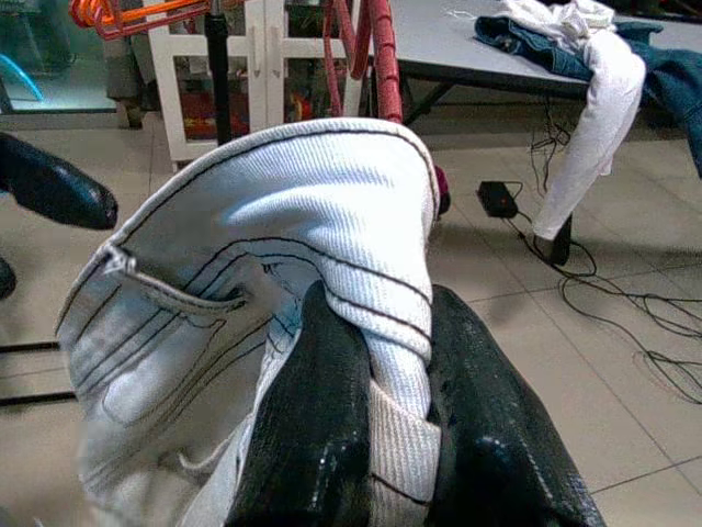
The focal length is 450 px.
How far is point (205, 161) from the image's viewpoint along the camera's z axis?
0.085 metres

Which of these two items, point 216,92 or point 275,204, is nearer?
point 275,204

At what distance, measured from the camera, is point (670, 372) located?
1.097 metres

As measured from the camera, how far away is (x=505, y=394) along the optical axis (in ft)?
0.199

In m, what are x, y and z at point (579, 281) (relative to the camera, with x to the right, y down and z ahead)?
(0.682, 0.074, 1.324)

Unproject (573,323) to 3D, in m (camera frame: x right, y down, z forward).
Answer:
(0.598, 0.180, 1.194)

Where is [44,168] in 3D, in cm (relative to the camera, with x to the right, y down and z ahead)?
(-13.3, -3.8, 19.0)

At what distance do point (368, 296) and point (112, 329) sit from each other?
0.294 ft

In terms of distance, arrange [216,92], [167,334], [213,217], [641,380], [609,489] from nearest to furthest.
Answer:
[213,217] → [167,334] → [216,92] → [609,489] → [641,380]

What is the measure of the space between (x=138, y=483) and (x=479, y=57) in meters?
0.763

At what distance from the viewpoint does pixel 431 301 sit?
7.0cm

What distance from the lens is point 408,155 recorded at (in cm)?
7.6

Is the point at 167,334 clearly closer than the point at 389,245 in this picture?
No

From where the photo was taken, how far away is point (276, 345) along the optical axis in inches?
4.30

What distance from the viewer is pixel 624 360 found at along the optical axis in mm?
1113

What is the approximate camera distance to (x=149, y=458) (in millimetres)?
142

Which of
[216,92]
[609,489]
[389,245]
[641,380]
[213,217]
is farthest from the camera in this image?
[641,380]

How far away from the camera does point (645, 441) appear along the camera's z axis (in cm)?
95.6

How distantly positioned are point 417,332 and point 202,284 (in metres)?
0.065

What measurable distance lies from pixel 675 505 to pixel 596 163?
0.695 m

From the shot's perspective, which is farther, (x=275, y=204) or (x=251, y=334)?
(x=251, y=334)

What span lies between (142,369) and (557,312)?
1268 millimetres
